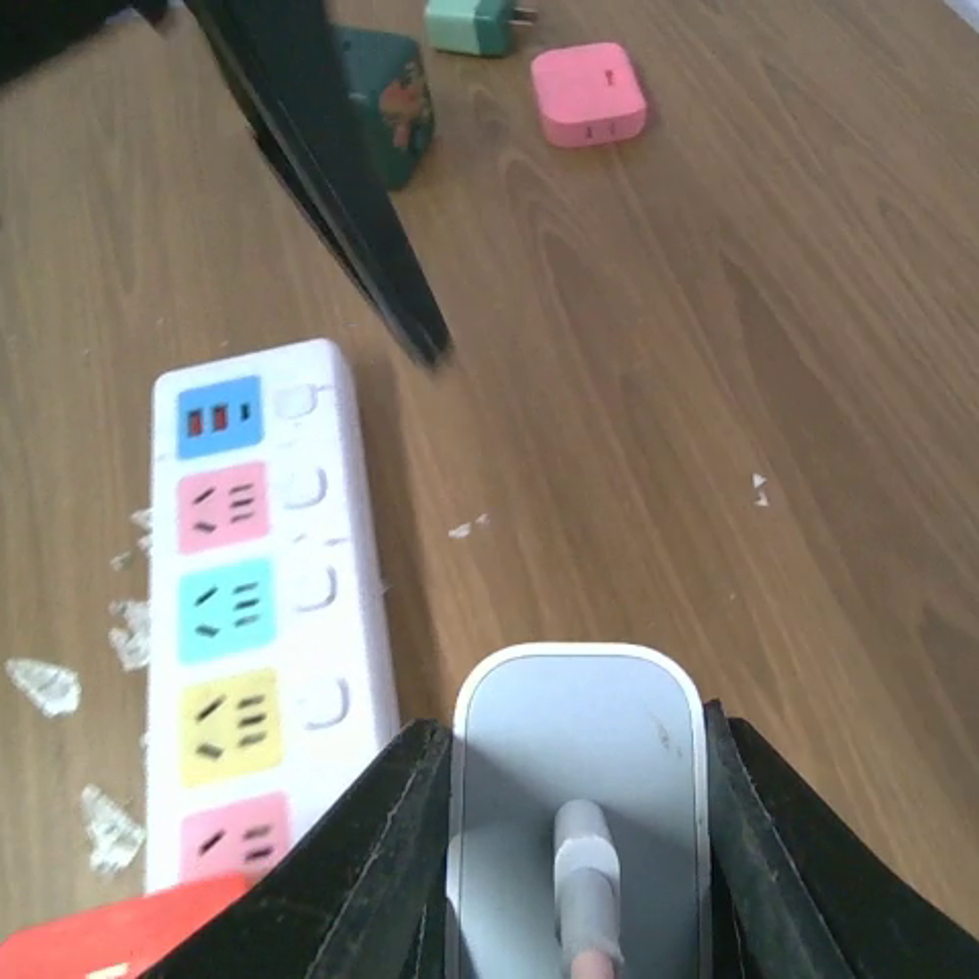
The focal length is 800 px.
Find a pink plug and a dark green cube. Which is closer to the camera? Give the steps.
Pink plug: pixel (592, 100), depth ~ 42.6 cm
Dark green cube: pixel (382, 62), depth ~ 38.2 cm
Comparison: 38.2 < 42.6
Closer to the camera: dark green cube
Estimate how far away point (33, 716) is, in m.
0.30
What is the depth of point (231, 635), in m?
0.28
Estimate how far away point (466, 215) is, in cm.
41.1
